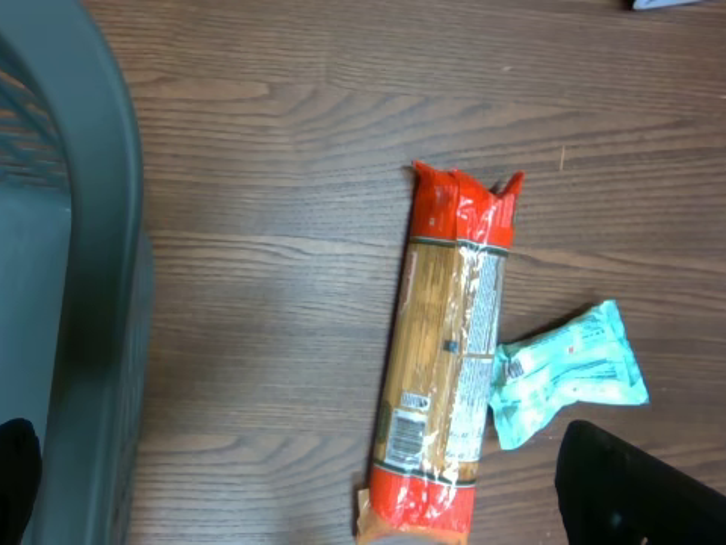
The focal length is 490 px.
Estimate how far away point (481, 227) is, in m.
0.368
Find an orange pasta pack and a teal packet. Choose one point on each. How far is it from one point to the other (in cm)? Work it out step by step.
Orange pasta pack: at (418, 498), depth ≈ 37.8 cm
Teal packet: at (569, 365), depth ≈ 38.8 cm
Difference in the image plane ≈ 15.9 cm
Depth difference = 38.8 − 37.8 = 1.0 cm
Distance = √(difference in the image plane² + depth difference²) = √(15.9² + 1.0²) = 15.9 cm
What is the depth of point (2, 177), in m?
0.339
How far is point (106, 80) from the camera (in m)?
0.126
